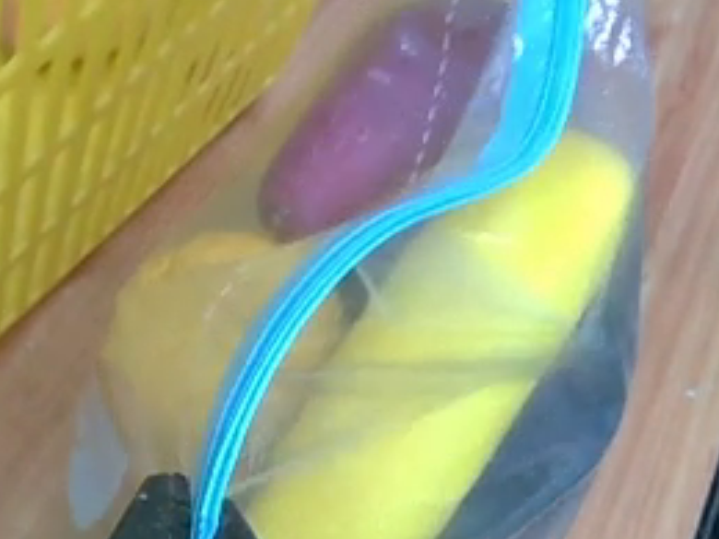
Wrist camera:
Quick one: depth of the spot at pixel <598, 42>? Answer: About 24.4 cm
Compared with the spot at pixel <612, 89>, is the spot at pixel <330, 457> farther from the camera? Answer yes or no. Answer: No
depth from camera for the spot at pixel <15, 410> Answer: About 37.6 cm
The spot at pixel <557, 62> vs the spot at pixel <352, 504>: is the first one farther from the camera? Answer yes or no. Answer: Yes
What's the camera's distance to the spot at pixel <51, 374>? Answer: About 38.9 cm
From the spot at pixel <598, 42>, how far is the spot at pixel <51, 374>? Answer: About 23.5 cm
